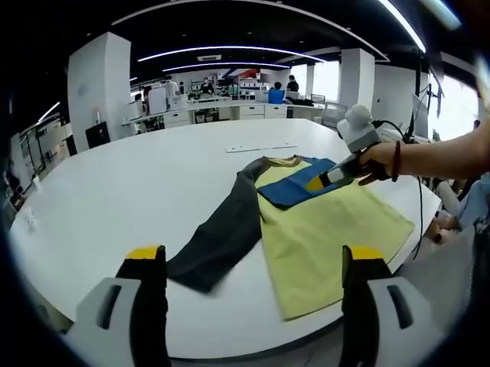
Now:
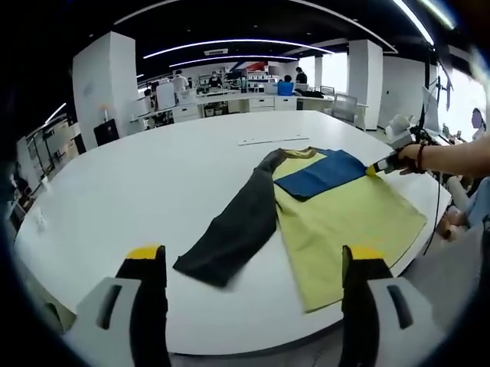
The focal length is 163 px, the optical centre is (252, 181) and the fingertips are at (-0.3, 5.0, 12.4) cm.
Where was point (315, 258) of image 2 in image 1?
[295, 266]
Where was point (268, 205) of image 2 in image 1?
[252, 212]
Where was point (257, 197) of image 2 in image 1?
[242, 204]
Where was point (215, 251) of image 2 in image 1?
[201, 257]
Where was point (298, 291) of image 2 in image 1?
[277, 299]
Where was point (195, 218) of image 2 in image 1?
[183, 224]
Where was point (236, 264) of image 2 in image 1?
[220, 271]
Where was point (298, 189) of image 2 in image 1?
[280, 197]
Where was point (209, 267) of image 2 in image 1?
[196, 272]
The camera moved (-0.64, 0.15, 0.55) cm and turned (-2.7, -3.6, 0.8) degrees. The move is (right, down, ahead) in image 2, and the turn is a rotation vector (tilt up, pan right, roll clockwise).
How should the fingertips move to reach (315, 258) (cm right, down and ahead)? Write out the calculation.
Match in image 1: (295, 266)
Lens distortion: too large to triangulate
Depth ≈ 21.4 cm
Right of the camera ≈ 9.7 cm
Down from the camera ≈ 11.7 cm
Offset = (right, down, depth) − fingertips = (9.7, 11.7, 21.4) − (-0.3, 5.0, 12.4) = (10.0, 6.7, 9.0) cm
Between the fingers? no
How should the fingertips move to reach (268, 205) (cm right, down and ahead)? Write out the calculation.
Match in image 1: (252, 212)
Lens distortion: small
Without the rotation = (252, 212) rotated by (2.7, 3.6, -0.8) degrees = (263, 204)
Parallax in x = 263 − 268 = -5 px, too small to triangulate
Depth ≈ 30.8 cm
Right of the camera = (x − centre x) × depth ÷ focal length = (268 − 252) × 30.8 ÷ 163 = 3.0 cm
Down from the camera = (y − centre y) × depth ÷ focal length = (205 − 181) × 30.8 ÷ 163 = 4.5 cm
Offset = (right, down, depth) − fingertips = (3.0, 4.5, 30.8) − (-0.3, 5.0, 12.4) = (3.3, -0.5, 18.4) cm
Between the fingers? no
